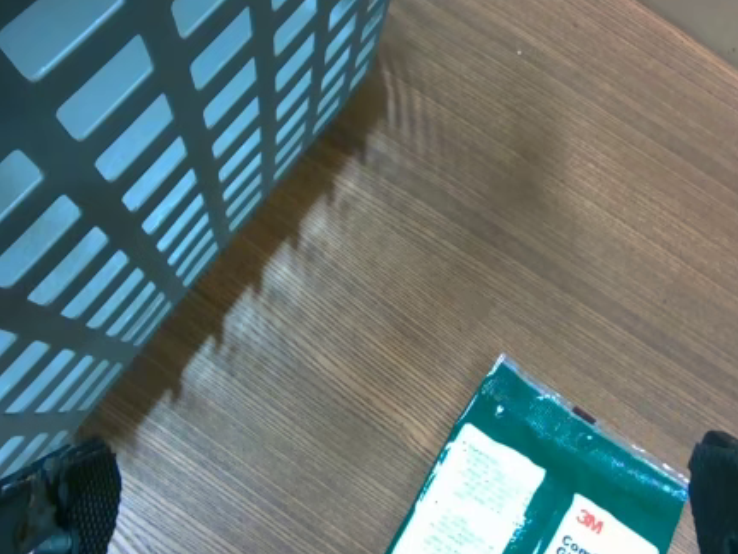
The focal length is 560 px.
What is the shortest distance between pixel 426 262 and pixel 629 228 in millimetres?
144

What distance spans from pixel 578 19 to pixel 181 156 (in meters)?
0.358

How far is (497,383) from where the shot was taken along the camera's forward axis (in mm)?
320

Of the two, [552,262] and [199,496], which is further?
[552,262]

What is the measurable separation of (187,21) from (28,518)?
0.385 ft

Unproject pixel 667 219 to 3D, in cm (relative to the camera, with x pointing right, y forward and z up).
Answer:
(20.7, 36.8, 4.0)

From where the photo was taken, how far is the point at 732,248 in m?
0.365

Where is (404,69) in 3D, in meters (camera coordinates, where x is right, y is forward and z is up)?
(0.025, 0.390, 0.147)

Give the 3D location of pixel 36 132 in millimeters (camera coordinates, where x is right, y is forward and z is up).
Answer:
(-69, 120, 30)

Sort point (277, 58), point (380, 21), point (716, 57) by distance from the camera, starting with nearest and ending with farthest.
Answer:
point (277, 58)
point (380, 21)
point (716, 57)

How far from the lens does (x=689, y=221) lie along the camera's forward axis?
36.9cm

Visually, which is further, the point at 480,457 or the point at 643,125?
the point at 643,125

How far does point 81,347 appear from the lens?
0.689ft

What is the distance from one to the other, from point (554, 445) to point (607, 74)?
275mm

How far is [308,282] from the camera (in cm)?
34.0

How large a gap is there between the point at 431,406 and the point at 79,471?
25.3 centimetres

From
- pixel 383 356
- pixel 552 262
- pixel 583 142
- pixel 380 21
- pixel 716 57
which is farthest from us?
pixel 716 57

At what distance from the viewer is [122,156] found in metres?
0.154

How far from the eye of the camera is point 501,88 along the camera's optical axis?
391mm

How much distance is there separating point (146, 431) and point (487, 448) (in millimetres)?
187

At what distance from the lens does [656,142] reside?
0.386m

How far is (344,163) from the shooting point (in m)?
0.365

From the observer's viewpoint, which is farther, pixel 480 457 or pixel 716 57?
pixel 716 57
